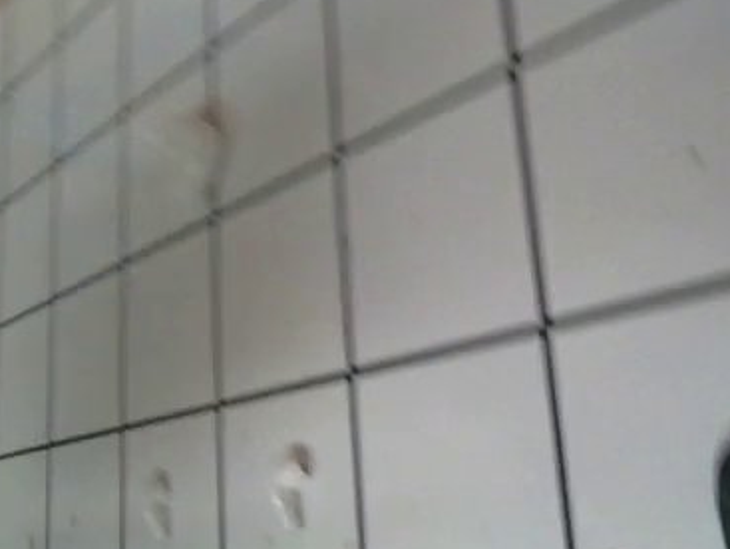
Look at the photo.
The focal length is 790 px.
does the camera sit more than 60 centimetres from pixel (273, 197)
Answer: no
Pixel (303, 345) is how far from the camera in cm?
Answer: approx. 36 centimetres
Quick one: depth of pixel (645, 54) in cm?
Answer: approx. 25 centimetres
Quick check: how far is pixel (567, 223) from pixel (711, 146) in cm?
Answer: approx. 5 centimetres
